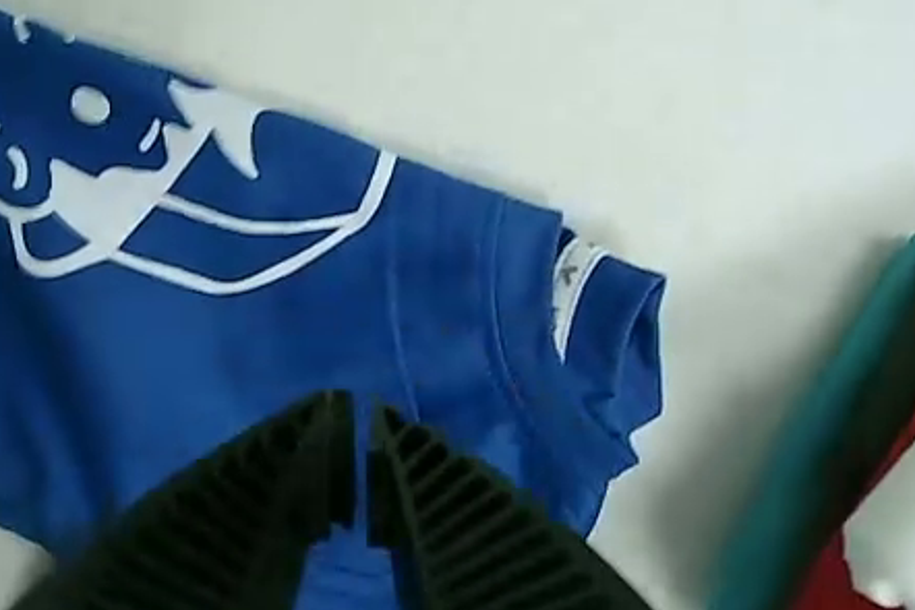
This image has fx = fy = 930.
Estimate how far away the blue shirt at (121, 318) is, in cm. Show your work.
True size ≈ 13.6 cm
Edges: (33, 540), (212, 90)
Size in the image = √((212 − 33)² + (540 − 90)²) = 484 px
Distance from the camera = focal length × true size ÷ size in the image = 930 × 13.6 ÷ 484 = 26.1 cm
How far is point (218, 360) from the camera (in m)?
0.263
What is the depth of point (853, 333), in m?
0.270
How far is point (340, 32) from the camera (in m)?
0.271
